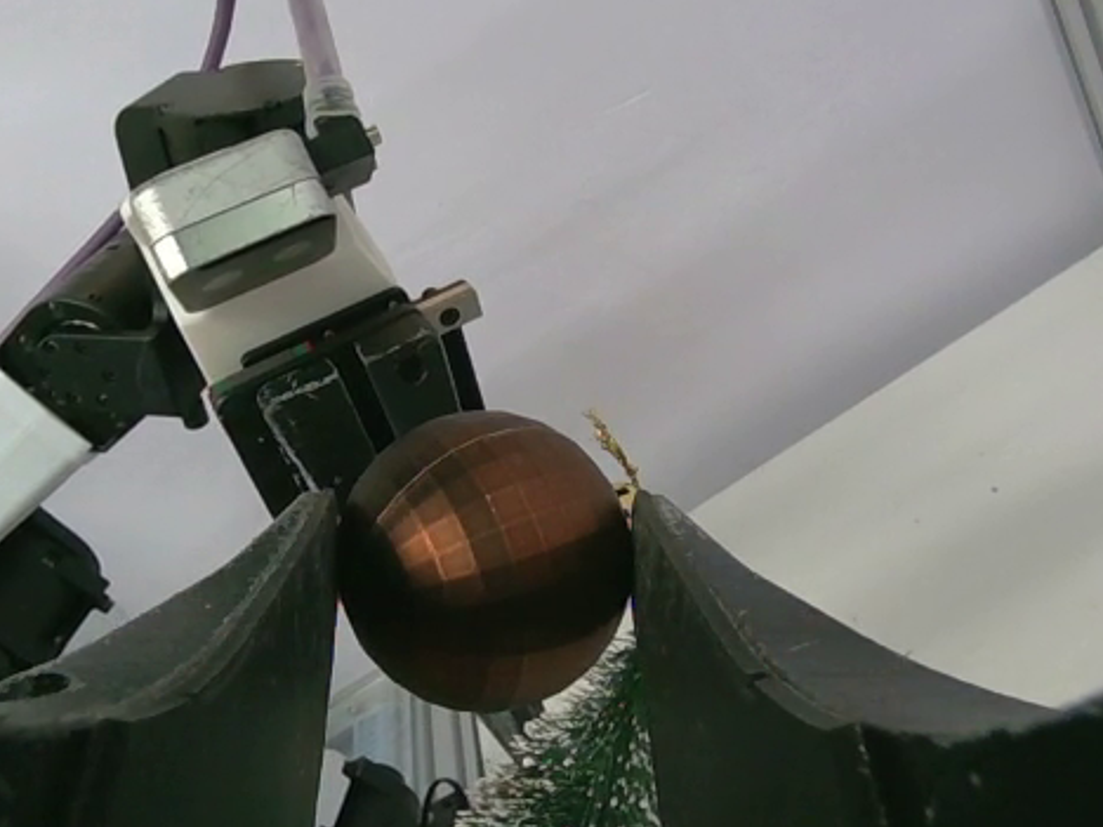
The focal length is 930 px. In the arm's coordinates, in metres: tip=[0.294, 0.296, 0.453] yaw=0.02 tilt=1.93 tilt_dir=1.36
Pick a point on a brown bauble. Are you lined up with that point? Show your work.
Brown bauble: at (481, 531)
Where the gripper would land if lowered vertically: (488, 510)
Gap right in the picture ≈ 0.003 m
Gap up in the picture ≈ -0.015 m
Picture right, in the arm's axes = (cos(yaw), sin(yaw)) = (cos(0.02), sin(0.02)) = (1.000, 0.020)
Picture up, in the arm's axes = (-sin(yaw), cos(yaw)) = (-0.020, 1.000)
Move = gap right * picture right + gap up * picture up = 0.003 * (1.000, 0.020) + (-0.015) * (-0.020, 1.000) = (0.003, -0.015) m
Goal = tip + move = (0.294, 0.296) + (0.003, -0.015) = (0.297, 0.281) m
Distance to move = sqrt(0.003^2 + (-0.015)^2) = 0.015 m
Lined up (within 0.02 m)? 0.015 < 0.02, so yes
